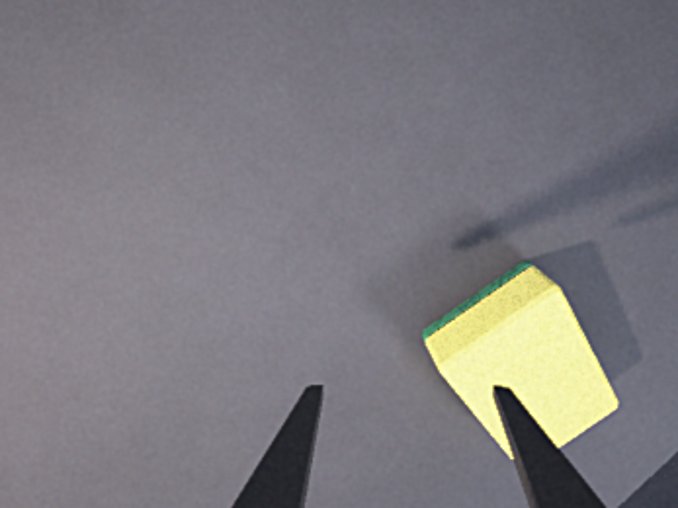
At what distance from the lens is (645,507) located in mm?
1863

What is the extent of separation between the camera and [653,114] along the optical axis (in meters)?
0.177

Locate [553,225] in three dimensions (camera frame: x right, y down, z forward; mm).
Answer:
(115, -15, 198)

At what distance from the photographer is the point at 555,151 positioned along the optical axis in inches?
7.07

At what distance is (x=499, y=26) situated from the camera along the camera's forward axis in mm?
152

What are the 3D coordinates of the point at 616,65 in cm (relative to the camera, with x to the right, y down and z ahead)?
(12.9, -8.7, 16.4)

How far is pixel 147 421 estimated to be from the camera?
0.217 meters

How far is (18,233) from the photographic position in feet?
0.551

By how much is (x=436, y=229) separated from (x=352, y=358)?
0.083 metres

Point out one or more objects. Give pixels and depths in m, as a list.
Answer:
- sponge (522, 354): 0.194 m

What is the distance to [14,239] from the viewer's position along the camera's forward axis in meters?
0.169

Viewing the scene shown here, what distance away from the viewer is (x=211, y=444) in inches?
9.05
